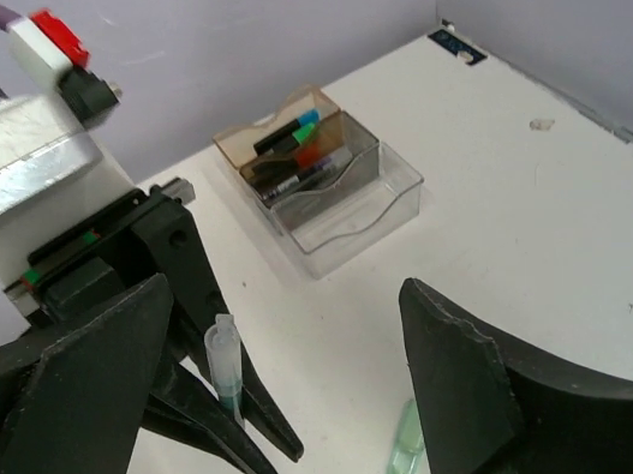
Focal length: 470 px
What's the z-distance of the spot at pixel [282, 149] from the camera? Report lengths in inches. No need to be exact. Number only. 25
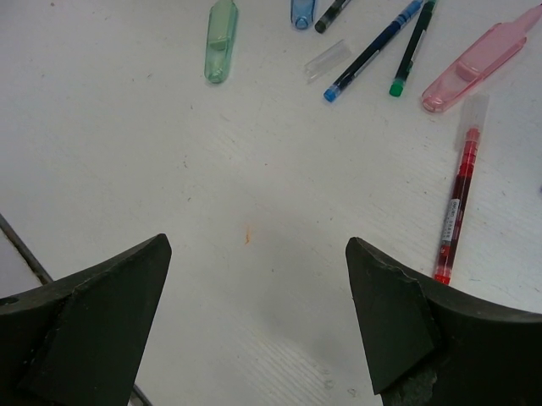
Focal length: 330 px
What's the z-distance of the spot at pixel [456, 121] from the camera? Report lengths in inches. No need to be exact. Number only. 10
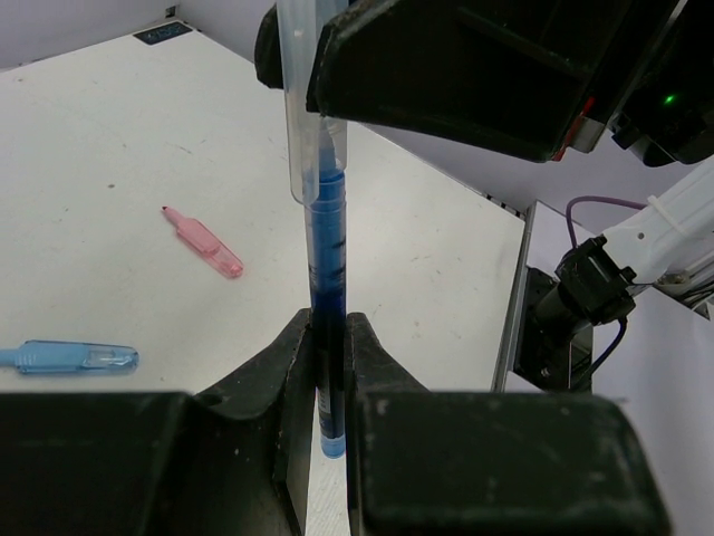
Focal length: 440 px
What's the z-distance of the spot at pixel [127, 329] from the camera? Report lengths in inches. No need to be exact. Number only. 15
